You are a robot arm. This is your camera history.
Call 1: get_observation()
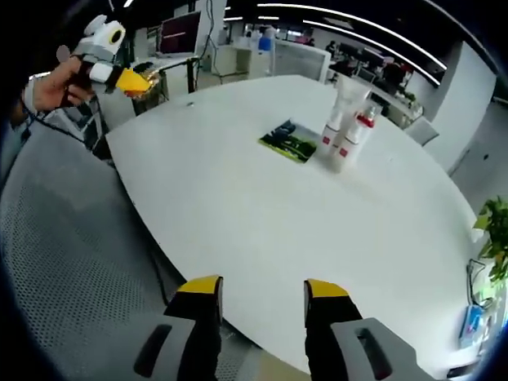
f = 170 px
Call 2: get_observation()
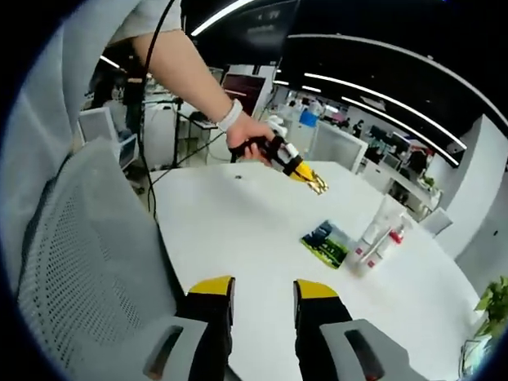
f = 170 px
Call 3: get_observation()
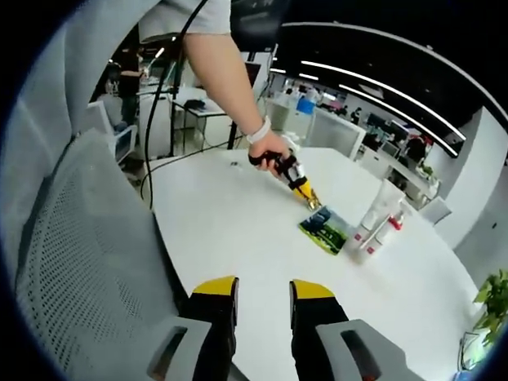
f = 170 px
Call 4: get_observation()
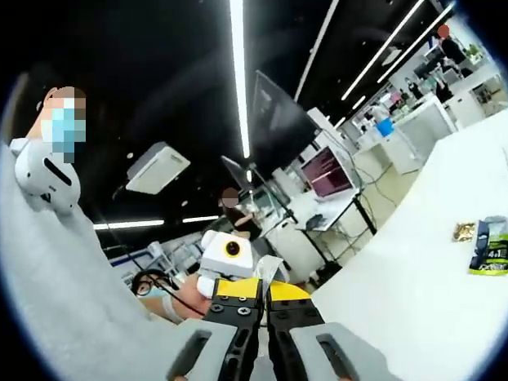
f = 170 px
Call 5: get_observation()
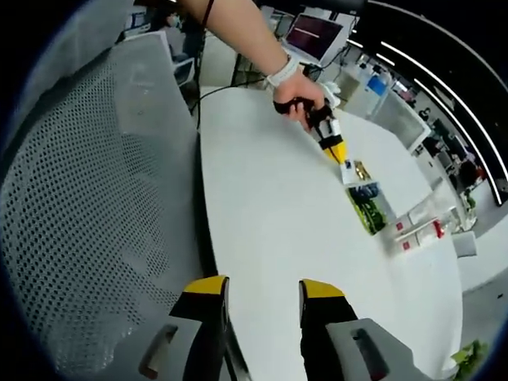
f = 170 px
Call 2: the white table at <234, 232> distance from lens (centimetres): 36.5
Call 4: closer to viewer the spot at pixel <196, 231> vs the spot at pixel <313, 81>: spot at pixel <313, 81>
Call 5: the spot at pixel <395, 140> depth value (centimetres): 73.9
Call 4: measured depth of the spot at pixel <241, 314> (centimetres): 6.0
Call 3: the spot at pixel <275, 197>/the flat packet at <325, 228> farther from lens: spot at pixel <275, 197>
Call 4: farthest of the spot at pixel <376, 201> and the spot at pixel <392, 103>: spot at pixel <392, 103>
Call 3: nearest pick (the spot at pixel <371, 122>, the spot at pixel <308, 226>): spot at pixel <308, 226>
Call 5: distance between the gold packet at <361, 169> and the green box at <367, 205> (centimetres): 12.6
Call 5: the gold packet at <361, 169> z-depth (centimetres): 39.6
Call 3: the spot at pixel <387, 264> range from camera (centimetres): 33.1
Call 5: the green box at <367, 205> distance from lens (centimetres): 31.8
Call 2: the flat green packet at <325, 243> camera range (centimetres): 38.6
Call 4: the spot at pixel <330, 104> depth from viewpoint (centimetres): 465.7
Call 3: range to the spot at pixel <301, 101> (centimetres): 269.6
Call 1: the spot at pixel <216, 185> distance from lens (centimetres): 28.2
